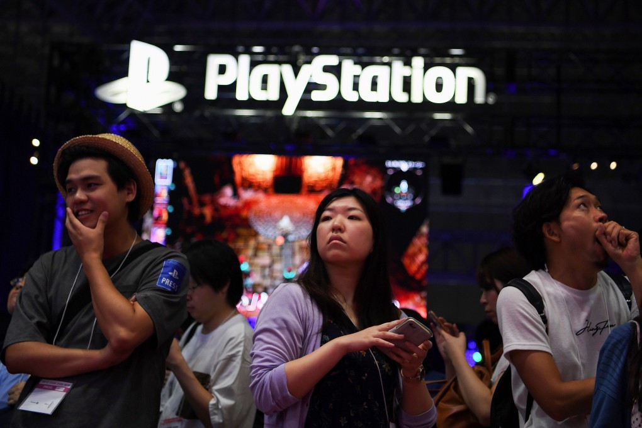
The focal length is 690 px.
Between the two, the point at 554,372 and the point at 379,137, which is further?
the point at 379,137

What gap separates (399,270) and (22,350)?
6.69m

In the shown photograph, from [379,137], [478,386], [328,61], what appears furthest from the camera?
[379,137]

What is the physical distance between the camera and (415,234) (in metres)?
8.65

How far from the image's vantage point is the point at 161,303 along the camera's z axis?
2.17 metres

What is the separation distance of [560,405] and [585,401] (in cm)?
8

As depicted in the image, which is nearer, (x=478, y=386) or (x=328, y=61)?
(x=478, y=386)

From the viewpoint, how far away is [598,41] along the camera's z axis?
34.1 feet

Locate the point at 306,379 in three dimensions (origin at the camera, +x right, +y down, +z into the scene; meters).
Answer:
(-0.04, 0.45, 1.88)

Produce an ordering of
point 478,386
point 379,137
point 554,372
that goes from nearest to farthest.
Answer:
point 554,372
point 478,386
point 379,137

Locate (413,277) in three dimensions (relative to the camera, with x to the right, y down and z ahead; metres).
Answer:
(1.13, 0.78, 8.44)

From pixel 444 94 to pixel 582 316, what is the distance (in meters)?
5.70

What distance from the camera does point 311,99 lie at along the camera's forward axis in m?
7.69

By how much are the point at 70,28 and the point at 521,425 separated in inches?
415

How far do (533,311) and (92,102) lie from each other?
707 cm

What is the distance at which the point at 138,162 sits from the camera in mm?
2408

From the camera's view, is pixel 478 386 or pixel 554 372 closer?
pixel 554 372

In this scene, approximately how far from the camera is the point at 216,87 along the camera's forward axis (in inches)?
307

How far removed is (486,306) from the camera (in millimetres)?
3109

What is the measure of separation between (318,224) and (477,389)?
3.07 feet

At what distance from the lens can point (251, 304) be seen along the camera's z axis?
8.62 m

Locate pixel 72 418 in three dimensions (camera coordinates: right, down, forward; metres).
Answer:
(-0.72, 0.60, 2.02)

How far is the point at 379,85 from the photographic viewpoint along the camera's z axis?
25.2ft
